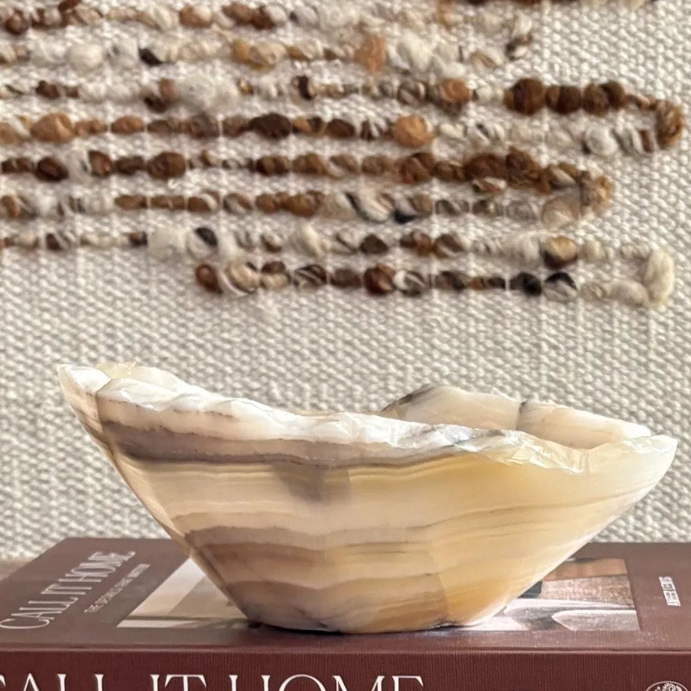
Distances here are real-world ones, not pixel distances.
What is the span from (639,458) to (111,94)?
360 mm

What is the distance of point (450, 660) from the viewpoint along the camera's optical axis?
42 cm

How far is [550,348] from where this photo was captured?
66 cm

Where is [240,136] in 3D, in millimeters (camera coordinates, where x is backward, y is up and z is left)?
(-662, 105, 53)

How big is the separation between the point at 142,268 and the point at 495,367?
0.19 m

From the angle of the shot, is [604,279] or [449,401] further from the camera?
[604,279]

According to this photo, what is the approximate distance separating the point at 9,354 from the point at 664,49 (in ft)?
1.20

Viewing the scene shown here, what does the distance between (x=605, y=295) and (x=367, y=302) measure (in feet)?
0.39

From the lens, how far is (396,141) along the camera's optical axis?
0.66 metres

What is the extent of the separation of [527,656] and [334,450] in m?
0.09

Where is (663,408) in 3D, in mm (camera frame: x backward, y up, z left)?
(-661, -32, -162)

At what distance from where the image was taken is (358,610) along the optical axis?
43cm

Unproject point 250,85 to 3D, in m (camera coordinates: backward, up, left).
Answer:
(-0.66, 0.13, 0.05)

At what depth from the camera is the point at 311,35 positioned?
66cm

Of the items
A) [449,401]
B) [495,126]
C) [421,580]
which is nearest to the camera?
[421,580]

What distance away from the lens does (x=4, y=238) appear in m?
0.67

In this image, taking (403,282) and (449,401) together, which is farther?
(403,282)

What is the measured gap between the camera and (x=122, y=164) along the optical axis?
2.17ft

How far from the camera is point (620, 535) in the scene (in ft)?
2.21

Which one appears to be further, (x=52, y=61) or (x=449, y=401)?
(x=52, y=61)

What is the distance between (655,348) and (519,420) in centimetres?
20

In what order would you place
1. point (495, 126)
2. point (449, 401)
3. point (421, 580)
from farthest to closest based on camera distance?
point (495, 126) > point (449, 401) > point (421, 580)

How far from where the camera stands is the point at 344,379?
2.19ft
